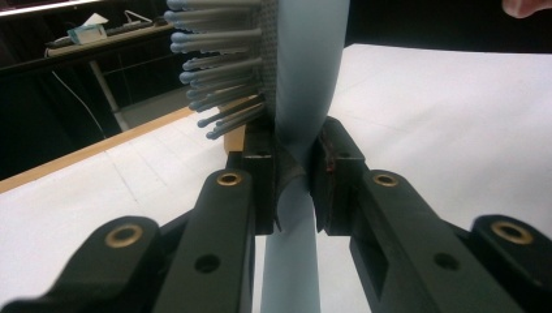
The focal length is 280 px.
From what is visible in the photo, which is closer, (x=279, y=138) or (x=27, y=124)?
(x=279, y=138)

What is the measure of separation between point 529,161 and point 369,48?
410 mm

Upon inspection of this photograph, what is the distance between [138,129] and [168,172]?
22.2cm

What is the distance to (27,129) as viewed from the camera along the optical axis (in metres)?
1.308

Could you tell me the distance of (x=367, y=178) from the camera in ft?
0.265

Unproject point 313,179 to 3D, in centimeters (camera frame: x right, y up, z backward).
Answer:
(1.3, -0.8, -9.8)

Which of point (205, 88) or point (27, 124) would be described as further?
point (27, 124)

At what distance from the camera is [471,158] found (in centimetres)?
23.5

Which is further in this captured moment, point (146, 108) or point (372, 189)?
point (146, 108)

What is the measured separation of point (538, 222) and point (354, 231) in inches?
6.54

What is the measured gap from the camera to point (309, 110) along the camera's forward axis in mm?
88

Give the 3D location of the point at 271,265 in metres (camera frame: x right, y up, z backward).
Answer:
(-0.002, -0.040, -0.104)

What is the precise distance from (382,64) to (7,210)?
0.531 metres

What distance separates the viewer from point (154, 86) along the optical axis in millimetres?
1627

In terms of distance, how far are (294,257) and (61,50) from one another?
1.242 m

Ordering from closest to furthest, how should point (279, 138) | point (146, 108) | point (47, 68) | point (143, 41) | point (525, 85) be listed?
1. point (279, 138)
2. point (525, 85)
3. point (47, 68)
4. point (143, 41)
5. point (146, 108)

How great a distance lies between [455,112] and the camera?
0.300 m

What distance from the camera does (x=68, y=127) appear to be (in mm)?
1360

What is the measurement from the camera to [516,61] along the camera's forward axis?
15.17 inches

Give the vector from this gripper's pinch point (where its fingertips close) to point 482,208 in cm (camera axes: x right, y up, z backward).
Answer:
(13.5, -3.9, -8.3)

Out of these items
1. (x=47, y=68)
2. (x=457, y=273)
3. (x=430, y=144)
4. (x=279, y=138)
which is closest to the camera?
(x=457, y=273)

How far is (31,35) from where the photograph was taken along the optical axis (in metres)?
1.260

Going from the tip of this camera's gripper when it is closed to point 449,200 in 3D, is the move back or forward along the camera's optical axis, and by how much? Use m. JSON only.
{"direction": "forward", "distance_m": 0.093}

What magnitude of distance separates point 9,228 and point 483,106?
0.488 meters

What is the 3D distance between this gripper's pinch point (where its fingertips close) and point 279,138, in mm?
11

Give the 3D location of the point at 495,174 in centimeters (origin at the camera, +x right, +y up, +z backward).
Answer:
(16.8, -1.3, -21.5)

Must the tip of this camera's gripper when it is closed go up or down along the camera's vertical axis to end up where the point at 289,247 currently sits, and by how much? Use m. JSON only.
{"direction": "down", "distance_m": 0.036}
